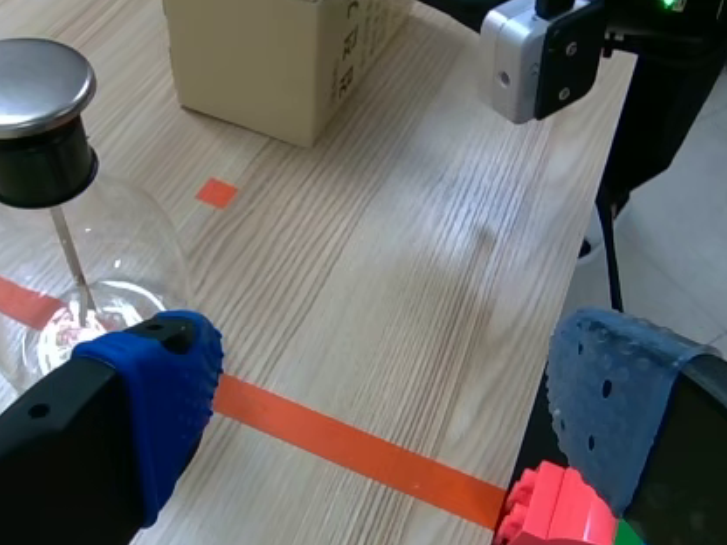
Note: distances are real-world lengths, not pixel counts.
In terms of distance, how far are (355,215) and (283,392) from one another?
0.123 metres

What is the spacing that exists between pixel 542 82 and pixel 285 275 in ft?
0.561

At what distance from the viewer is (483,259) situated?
1.285 feet

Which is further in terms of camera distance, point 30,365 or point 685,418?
point 30,365

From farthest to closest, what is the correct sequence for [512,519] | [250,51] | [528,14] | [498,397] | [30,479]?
[250,51] > [498,397] > [512,519] > [528,14] > [30,479]

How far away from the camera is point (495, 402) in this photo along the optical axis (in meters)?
0.334

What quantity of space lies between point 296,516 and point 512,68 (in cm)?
20.1

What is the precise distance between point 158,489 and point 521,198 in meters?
0.348

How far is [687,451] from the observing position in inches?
3.82

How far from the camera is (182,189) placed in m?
0.407

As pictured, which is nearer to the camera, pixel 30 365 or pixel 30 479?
pixel 30 479

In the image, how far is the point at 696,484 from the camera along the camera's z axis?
0.314 ft

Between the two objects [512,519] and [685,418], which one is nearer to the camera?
[685,418]

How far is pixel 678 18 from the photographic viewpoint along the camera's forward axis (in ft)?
0.969

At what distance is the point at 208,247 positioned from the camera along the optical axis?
1.251ft

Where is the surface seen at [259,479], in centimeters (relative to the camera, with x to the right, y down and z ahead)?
(-4.6, 9.2, 29.9)

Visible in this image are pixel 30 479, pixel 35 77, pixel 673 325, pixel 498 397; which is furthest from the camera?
pixel 673 325

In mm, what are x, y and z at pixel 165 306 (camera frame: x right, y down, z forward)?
(-84, 15, 289)

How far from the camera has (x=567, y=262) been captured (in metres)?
0.396

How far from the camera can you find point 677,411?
0.326 feet

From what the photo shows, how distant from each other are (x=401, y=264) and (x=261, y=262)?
77 millimetres

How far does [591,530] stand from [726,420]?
0.182 meters

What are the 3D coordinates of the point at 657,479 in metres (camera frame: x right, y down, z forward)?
(0.045, 0.032, 0.104)
